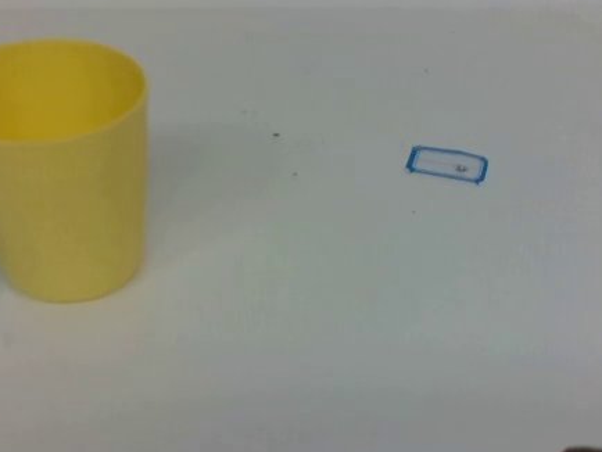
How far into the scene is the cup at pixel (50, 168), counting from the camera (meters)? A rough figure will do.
0.29 meters
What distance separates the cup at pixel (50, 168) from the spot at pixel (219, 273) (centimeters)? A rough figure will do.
9 centimeters
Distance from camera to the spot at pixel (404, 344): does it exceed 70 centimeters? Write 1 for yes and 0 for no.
0
